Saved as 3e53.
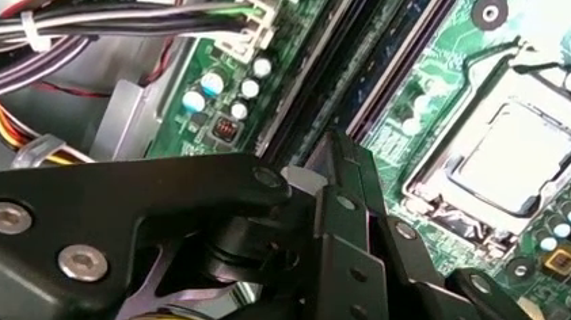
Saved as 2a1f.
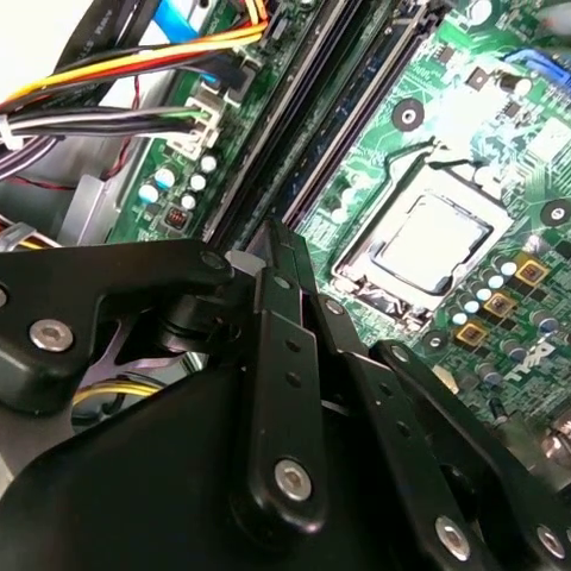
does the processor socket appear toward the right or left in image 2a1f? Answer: right
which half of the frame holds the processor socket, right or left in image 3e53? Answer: right
